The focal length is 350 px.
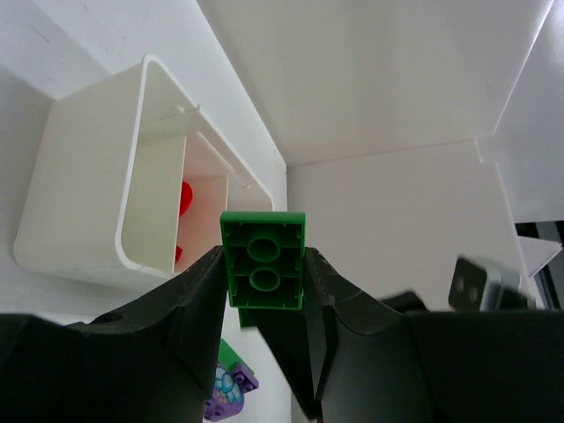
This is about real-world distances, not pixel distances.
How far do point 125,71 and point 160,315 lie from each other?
7.83 inches

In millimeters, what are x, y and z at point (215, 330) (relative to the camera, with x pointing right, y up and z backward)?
(-23, -39, -117)

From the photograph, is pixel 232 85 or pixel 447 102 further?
pixel 447 102

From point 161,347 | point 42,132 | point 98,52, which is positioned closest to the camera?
point 161,347

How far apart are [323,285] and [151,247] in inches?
8.16

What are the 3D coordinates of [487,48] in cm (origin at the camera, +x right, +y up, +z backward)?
(37.9, 31.1, -63.3)

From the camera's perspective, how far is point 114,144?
20.0 cm

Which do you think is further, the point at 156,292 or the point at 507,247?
the point at 507,247

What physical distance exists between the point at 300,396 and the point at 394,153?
2.777 ft

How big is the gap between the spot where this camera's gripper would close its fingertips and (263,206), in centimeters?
30.2

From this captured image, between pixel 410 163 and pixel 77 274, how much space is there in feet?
2.857

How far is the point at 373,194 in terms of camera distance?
0.926 m

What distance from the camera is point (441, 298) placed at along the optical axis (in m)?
0.796

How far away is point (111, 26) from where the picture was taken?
1.057 ft

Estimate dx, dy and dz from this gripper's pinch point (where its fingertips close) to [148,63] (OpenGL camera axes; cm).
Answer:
(-8.2, 11.5, -7.2)

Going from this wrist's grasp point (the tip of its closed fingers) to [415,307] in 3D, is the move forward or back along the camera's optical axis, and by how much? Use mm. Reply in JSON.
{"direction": "forward", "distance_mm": 90}

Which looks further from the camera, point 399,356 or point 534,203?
point 534,203

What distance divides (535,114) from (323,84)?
1.844 feet

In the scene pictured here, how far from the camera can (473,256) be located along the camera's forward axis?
0.812 m

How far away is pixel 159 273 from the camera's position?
0.205 m

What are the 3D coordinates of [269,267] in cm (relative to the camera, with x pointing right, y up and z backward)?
(-0.6, -2.0, -13.5)

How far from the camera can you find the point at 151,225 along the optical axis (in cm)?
27.8

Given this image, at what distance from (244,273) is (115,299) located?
0.670ft

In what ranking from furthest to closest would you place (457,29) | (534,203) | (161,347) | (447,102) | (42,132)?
1. (534,203)
2. (447,102)
3. (457,29)
4. (42,132)
5. (161,347)

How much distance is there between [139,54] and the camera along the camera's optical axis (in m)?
0.360

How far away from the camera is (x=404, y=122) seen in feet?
2.750

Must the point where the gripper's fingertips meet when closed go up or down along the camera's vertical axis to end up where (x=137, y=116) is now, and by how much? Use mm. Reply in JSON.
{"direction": "up", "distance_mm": 75}
